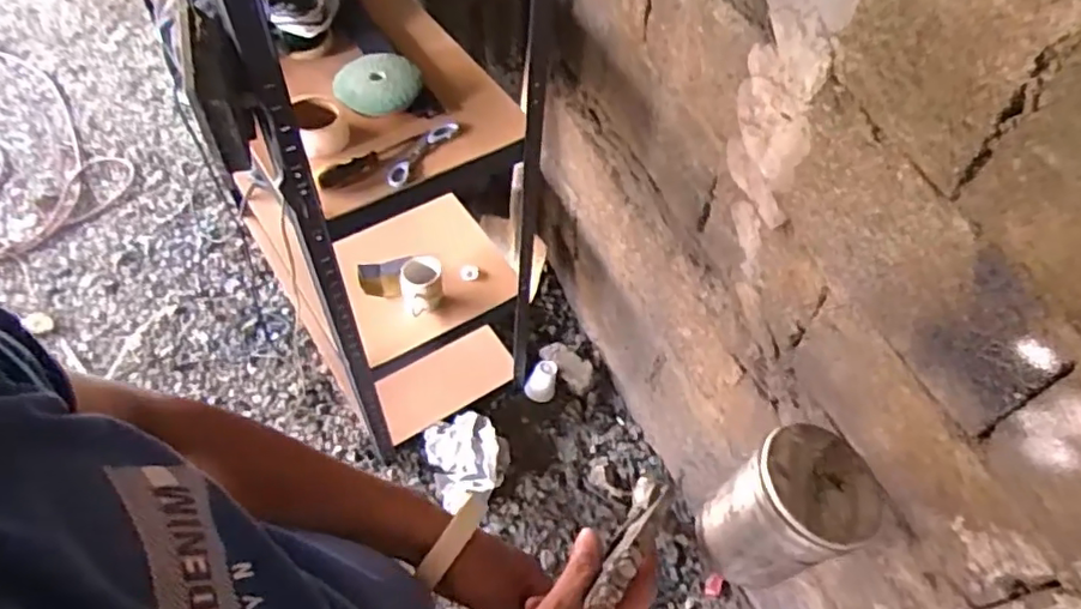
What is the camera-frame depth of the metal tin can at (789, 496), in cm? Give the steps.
Edge pixels: (700, 543), (868, 465)
Actual span across the view ≈ 12.3 cm
Apparent span = √((868 − 700)² + (543 − 465)²) = 185 px
Focal length ≈ 670 px
Depth = focal length × actual span / apparent span = 670 × 12.3 / 185 = 44.5 cm
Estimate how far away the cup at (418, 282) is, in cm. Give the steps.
Edge pixels: (419, 255), (419, 315)
Actual span across the view ≈ 12.1 cm
Apparent span = 315 − 255 = 60 px
Depth = focal length × actual span / apparent span = 670 × 12.1 / 60 = 135.1 cm
